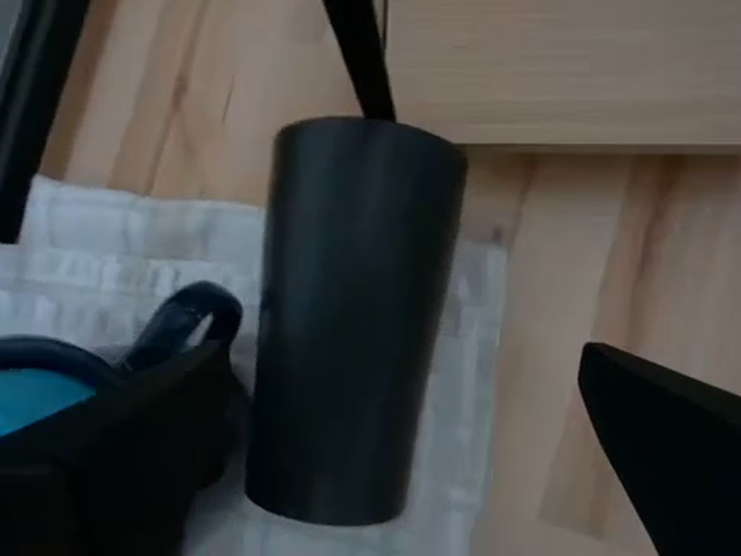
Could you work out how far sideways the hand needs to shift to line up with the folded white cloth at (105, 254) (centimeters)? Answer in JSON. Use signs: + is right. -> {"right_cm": -14.3}
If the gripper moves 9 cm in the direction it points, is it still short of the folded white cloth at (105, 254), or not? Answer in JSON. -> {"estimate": true}
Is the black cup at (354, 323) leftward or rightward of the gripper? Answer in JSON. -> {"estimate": "left"}
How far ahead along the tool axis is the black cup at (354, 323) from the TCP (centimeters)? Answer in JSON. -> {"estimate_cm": 6.1}
